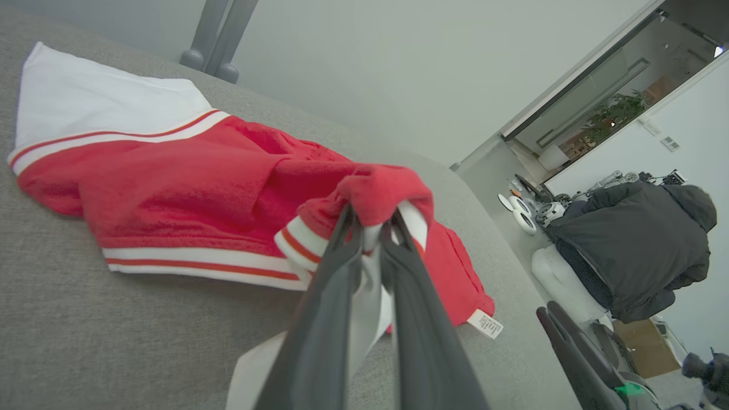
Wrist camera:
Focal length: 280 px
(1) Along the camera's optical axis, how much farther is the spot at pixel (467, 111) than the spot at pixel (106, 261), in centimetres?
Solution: around 79.2 centimetres
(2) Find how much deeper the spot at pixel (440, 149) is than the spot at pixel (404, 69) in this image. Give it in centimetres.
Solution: around 34.8 centimetres
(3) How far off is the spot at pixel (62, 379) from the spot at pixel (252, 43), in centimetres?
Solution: around 61.1 centimetres
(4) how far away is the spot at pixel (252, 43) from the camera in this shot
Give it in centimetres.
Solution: around 56.2 centimetres
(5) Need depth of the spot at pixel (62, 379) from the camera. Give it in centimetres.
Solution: around 12.0 centimetres
